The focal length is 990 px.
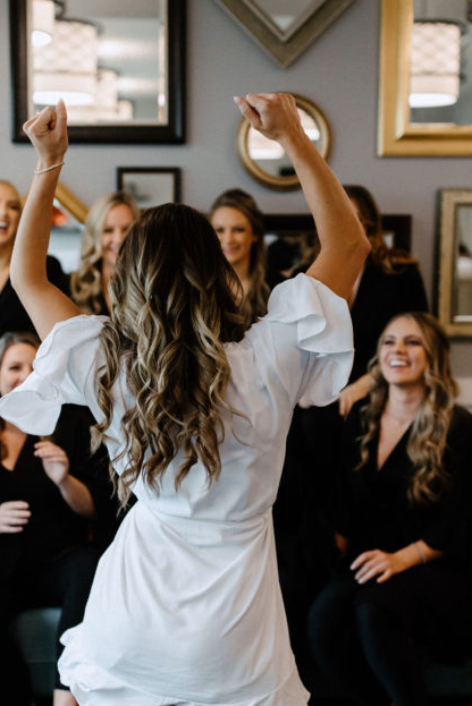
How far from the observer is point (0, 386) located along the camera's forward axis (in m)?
2.64

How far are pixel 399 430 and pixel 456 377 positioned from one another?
864 millimetres

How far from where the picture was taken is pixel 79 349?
1.51 m

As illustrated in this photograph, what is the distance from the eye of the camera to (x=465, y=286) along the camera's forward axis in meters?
3.49

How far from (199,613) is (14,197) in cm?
191

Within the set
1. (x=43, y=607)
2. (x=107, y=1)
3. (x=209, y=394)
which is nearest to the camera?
(x=209, y=394)

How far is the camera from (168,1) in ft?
10.8

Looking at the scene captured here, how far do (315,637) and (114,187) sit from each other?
66.0 inches

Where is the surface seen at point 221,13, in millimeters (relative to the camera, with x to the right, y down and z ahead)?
(-48, -1143, 3328)

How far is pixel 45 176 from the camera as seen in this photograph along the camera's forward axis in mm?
1561

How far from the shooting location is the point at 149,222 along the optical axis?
150 cm

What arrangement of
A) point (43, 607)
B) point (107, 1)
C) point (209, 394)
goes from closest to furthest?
point (209, 394) < point (43, 607) < point (107, 1)

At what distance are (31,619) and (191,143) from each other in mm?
1672

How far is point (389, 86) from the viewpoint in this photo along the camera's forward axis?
336 cm

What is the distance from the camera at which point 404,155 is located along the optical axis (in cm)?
341

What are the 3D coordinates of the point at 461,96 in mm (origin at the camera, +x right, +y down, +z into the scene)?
(759, -866, 3383)

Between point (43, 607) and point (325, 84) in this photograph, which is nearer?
point (43, 607)

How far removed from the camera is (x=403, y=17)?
131 inches

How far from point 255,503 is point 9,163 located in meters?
2.16

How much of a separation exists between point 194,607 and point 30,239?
640 millimetres

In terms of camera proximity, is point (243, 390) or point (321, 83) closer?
point (243, 390)

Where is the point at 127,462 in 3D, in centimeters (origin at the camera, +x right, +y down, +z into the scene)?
(-17, 17, 157)
